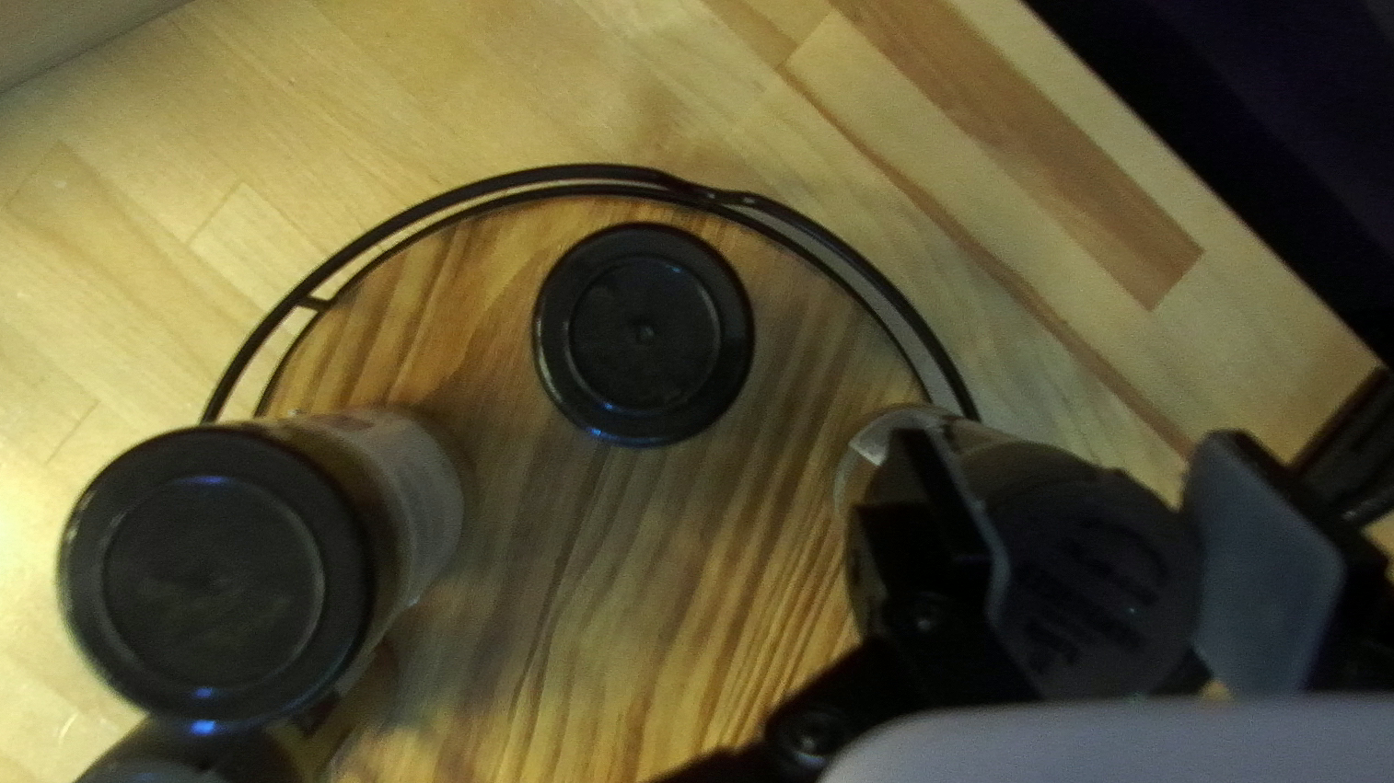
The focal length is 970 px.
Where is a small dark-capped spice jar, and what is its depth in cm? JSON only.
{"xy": [261, 536], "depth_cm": 16.7}
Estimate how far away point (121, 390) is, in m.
0.31
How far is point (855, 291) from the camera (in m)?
0.32
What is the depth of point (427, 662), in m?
0.30
